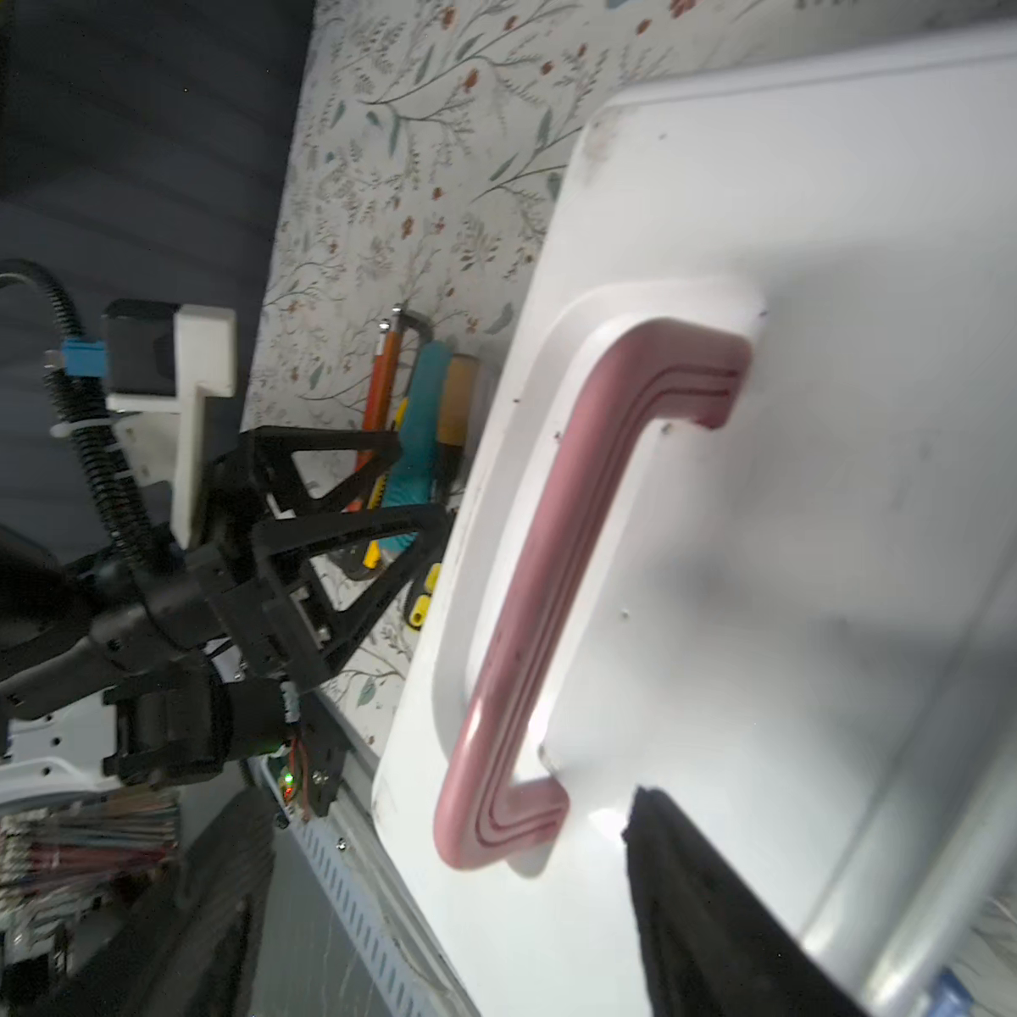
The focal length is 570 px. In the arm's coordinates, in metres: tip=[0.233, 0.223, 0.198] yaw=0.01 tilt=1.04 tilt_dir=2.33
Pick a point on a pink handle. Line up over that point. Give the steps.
Pink handle: pixel (669, 372)
Where the gripper would land: (642, 763)
Offset right in the image: about 0.029 m
Offset up in the image: about 0.074 m
Image right, in the arm's axes = (cos(yaw), sin(yaw)) = (cos(0.01), sin(0.01)) = (1.000, 0.010)
Image up, in the arm's axes = (-sin(yaw), cos(yaw)) = (-0.010, 1.000)
Move = offset right * image right + offset up * image up = 0.029 * (1.000, 0.010) + 0.074 * (-0.010, 1.000) = (0.028, 0.074) m
Target = tip + move = (0.233, 0.223) + (0.028, 0.074) = (0.261, 0.297) m
Length of the move = sqrt(0.028^2 + 0.074^2) = 0.079 m
Already lined up (within 0.02 m)? 0.079 >= 0.02, so no
